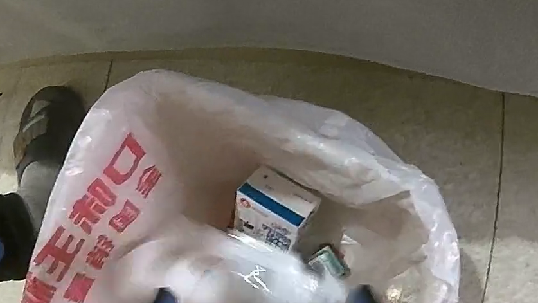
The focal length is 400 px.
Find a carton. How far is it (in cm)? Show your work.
Pixel: (277, 211)
Opposite edges: (237, 190), (304, 228)
Size in the image = sqrt((304 - 237)^2 + (228 - 190)^2) = 77 px
Actual size ≈ 6.6 cm
Distance = focal length * actual size / size in the image = 400 * 6.6 / 77 = 34.3 cm
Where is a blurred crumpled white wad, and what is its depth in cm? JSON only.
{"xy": [261, 301], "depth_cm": 36.6}
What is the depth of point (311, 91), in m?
0.423
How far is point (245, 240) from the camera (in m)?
0.346
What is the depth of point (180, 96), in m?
0.216
